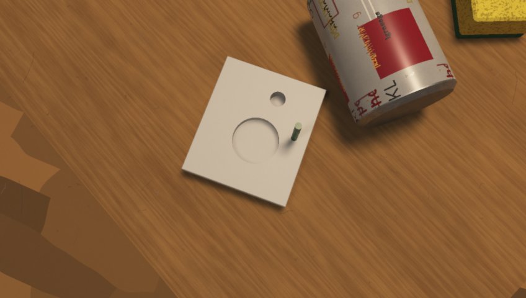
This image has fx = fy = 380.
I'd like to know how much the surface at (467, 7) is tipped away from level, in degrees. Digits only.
90

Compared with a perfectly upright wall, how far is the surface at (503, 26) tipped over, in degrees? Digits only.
0

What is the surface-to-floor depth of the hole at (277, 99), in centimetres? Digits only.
1.1

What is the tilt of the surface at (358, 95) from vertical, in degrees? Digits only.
21

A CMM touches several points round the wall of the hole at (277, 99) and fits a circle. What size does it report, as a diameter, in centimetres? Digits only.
1.3

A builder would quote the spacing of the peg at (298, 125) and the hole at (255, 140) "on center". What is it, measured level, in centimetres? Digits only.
3.0

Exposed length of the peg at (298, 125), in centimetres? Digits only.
3.8

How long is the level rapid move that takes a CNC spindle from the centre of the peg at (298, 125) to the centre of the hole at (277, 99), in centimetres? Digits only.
3.4

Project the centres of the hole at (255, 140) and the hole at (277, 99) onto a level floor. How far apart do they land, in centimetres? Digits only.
3.8

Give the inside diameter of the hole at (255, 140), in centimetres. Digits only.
3.7

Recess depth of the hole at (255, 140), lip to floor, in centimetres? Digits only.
0.6

